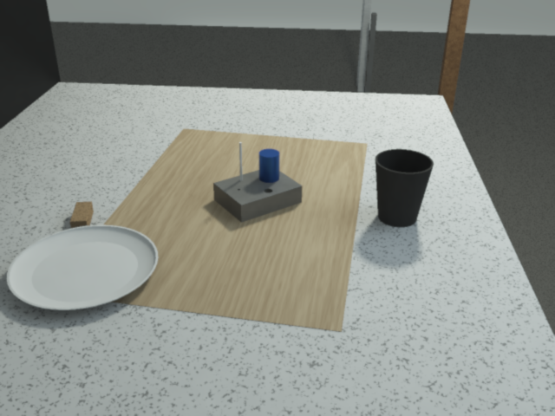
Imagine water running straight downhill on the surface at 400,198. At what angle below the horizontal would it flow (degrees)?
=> about 82°
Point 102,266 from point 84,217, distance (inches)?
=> about 4.7 inches
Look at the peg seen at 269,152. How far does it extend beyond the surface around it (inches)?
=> about 1.9 inches
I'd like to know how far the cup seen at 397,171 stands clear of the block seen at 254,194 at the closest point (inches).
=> about 4.9 inches
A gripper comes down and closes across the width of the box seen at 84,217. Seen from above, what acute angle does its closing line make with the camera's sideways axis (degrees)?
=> about 8°
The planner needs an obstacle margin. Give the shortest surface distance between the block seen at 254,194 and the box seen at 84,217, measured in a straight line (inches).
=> about 7.9 inches
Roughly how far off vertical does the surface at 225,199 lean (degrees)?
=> about 1°
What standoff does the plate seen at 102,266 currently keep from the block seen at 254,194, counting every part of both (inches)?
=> about 6.0 inches
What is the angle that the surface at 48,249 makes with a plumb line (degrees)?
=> about 73°
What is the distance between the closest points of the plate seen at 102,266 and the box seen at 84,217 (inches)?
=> about 0.3 inches
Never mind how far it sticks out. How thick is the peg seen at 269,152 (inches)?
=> about 1.4 inches
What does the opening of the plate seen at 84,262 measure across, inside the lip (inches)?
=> about 7.7 inches
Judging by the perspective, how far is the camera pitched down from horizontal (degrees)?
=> about 30°
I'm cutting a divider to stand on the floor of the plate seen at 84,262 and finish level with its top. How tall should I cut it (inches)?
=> about 0.5 inches
